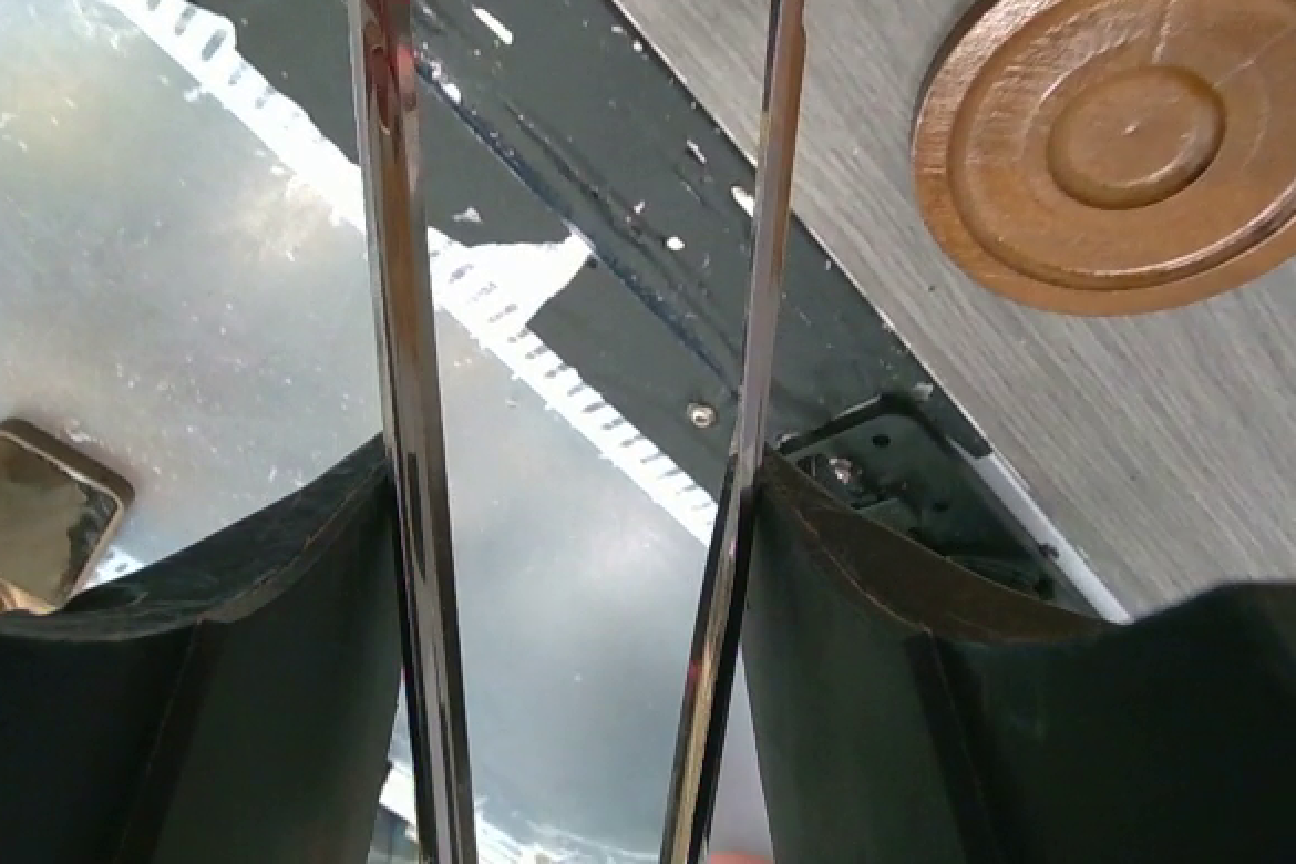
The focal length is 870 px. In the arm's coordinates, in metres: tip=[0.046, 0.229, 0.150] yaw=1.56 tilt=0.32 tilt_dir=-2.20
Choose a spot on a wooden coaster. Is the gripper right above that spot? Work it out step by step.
Wooden coaster: at (1106, 131)
Going straight down, the gripper lands at: (709, 108)
Error right in the image ≈ 0.105 m
Error up in the image ≈ 0.008 m, ignoring height (the point only appears below the landing spot because of the viewpoint)
Image right, in the arm's axes = (cos(yaw), sin(yaw)) = (cos(1.56), sin(1.56)) = (0.011, 1.000)
Image up, in the arm's axes = (-sin(yaw), cos(yaw)) = (-1.000, 0.011)
Move = error right × image right + error up × image up = 0.105 × (0.011, 1.000) + 0.008 × (-1.000, 0.011) = (-0.007, 0.105) m
Goal = tip + move = (0.046, 0.229) + (-0.007, 0.105) = (0.039, 0.334) m
Length of the move = √((-0.007)² + 0.105²) = 0.105 m
Lined up (within 0.02 m)? 0.105 ≥ 0.02, so no
